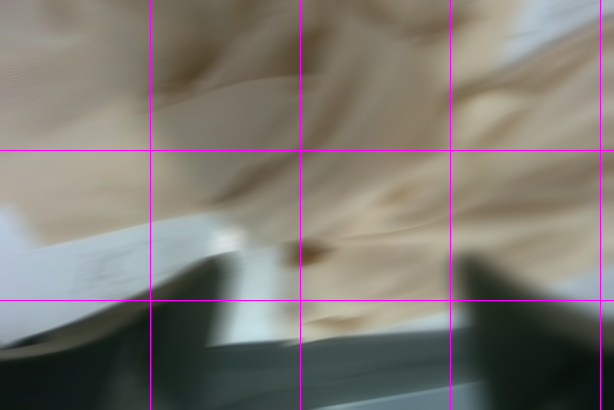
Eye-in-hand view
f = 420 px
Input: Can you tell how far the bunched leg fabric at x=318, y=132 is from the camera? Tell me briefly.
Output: In camera coordinates, the bunched leg fabric at x=318, y=132 has a depth of 15 cm.
